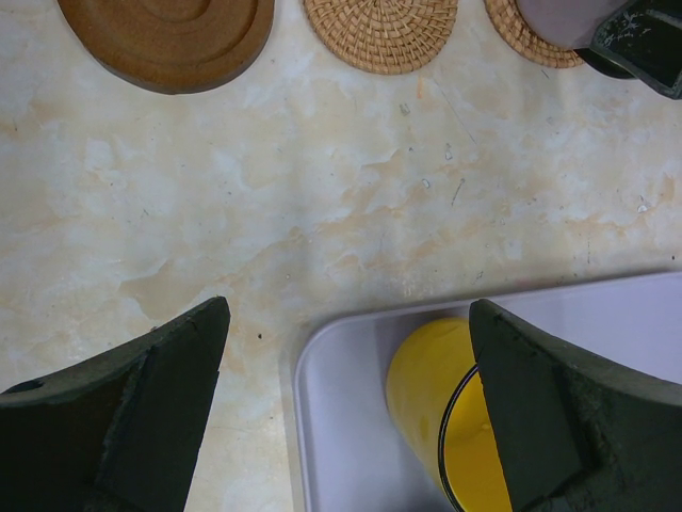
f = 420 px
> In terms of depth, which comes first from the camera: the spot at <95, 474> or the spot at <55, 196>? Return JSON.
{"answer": "spot at <95, 474>"}
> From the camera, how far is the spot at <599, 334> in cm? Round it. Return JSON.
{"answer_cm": 28}
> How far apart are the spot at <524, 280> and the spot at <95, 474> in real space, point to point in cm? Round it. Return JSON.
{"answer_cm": 26}
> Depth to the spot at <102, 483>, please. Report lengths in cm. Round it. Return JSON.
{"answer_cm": 8}
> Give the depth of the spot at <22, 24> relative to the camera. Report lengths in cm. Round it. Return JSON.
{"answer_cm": 21}
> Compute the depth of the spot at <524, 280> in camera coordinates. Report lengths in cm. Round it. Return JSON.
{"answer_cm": 27}
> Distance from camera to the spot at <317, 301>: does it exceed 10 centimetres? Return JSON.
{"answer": true}
